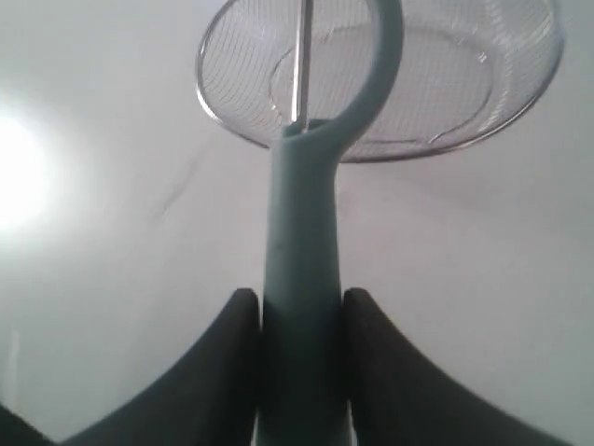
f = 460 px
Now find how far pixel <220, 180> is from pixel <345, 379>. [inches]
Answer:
14.7
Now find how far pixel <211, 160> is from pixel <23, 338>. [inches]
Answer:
10.8
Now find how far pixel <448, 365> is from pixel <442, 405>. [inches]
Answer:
11.3
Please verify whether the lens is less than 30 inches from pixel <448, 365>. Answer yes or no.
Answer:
yes
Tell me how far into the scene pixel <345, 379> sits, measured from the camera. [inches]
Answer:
4.2
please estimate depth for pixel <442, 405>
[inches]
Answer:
2.7
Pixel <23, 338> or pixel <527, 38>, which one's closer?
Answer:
pixel <527, 38>
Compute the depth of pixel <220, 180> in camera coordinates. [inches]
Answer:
18.1
